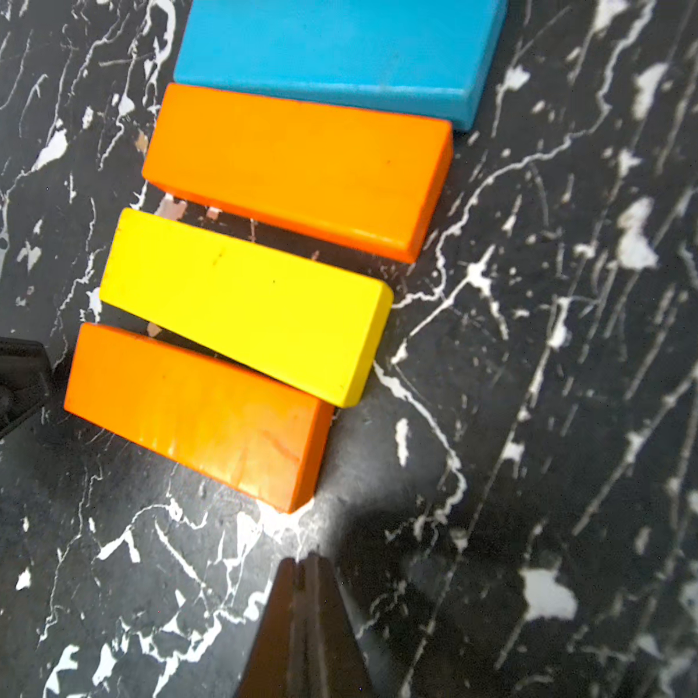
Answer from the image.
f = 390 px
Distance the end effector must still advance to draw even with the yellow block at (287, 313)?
2.9 cm
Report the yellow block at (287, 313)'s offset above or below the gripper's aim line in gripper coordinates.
up by 5.2 cm
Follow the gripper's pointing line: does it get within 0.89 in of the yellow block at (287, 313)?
no
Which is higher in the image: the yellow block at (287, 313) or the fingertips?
the yellow block at (287, 313)
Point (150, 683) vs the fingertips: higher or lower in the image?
lower
